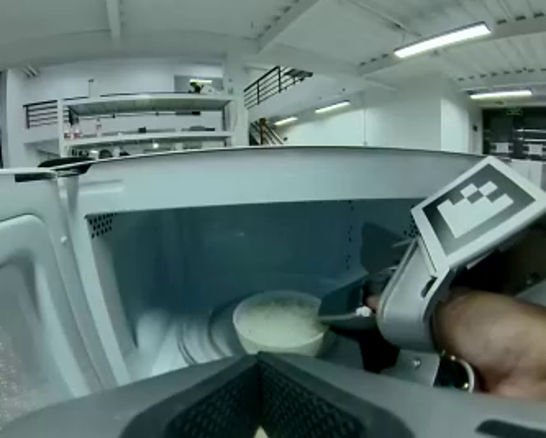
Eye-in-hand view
**Question:** Does the surface at column 284, row 89 appear deeper in the image than the surface at column 179, row 51? Return JSON.
**Answer:** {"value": true}

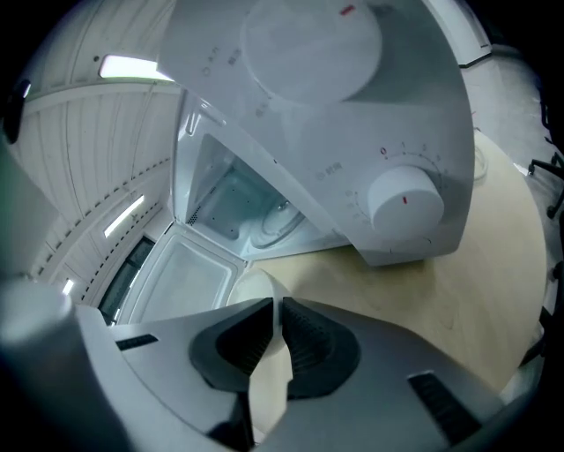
**Question:** Does the surface at column 323, row 257 appear deeper in the image than the surface at column 162, row 203? Return JSON.
**Answer:** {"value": false}

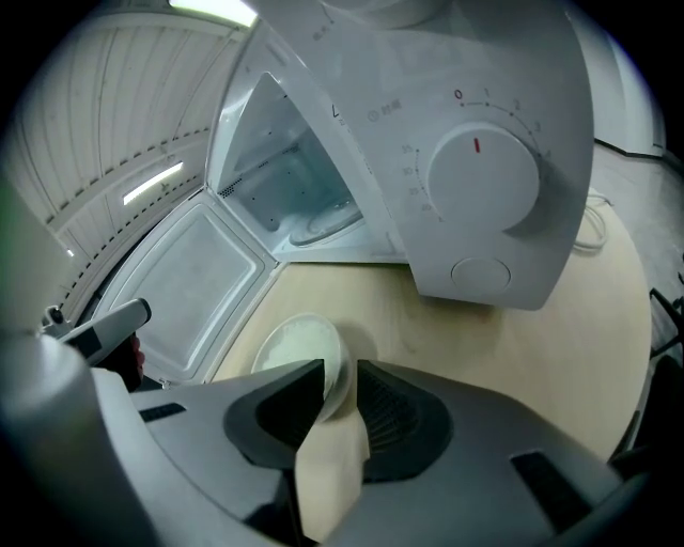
**Question:** Does the surface at column 244, row 358 appear deeper in the image than the surface at column 220, row 268? Return JSON.
**Answer:** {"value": false}

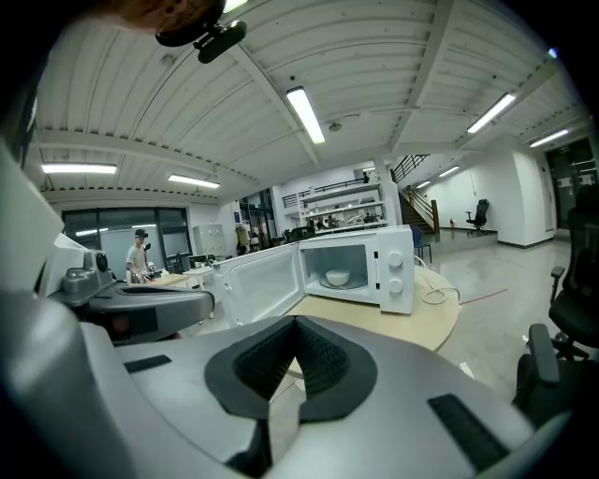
**Question:** Does the surface at column 175, row 224 appear deeper in the image than the bowl at pixel column 336, row 278? Return JSON.
**Answer:** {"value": true}

